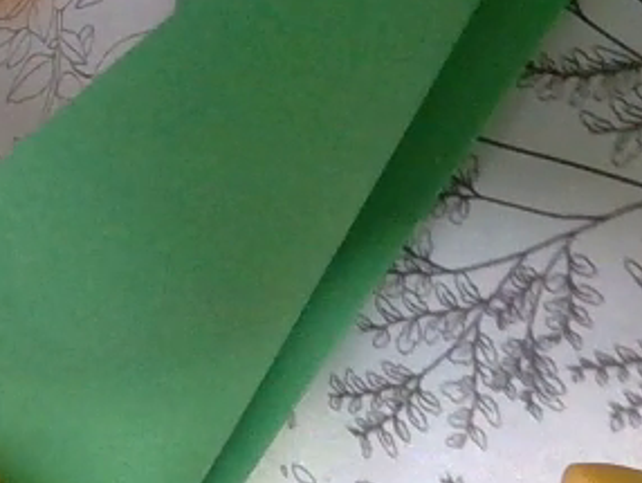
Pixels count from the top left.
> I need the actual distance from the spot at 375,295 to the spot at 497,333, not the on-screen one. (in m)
The 3D distance between the spot at 375,295 and the spot at 497,333 comes to 0.020 m.
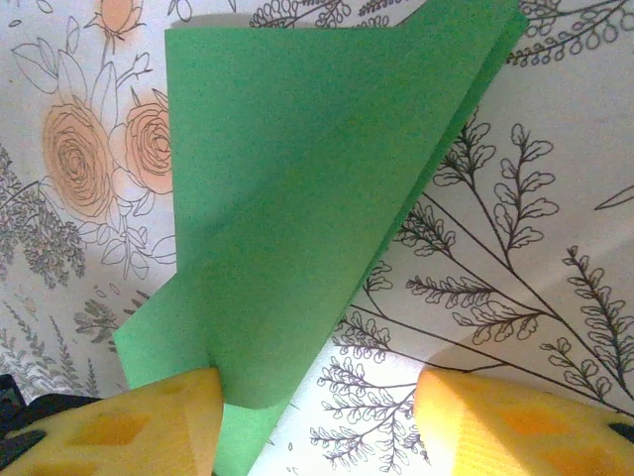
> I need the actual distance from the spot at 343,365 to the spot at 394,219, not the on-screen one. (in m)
The 3D distance between the spot at 343,365 and the spot at 394,219 comes to 0.043 m.
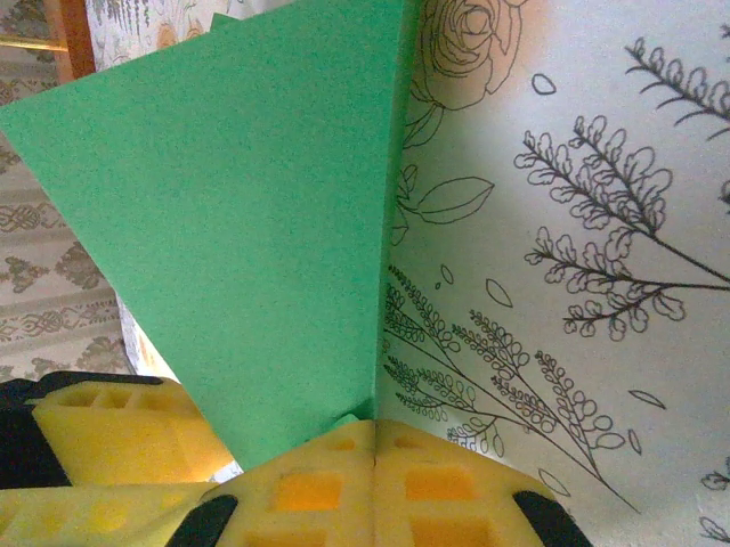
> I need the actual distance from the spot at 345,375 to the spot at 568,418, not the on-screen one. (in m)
The 3D distance between the spot at 345,375 and the spot at 568,418 comes to 0.048 m.
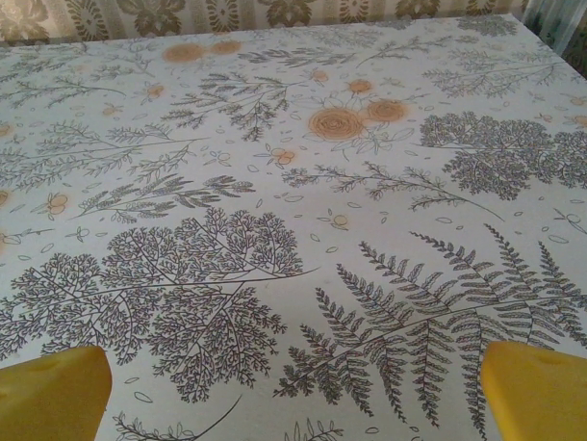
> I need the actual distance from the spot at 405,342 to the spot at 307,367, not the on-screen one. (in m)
The 3D distance between the spot at 405,342 and the spot at 307,367 comes to 0.046 m.
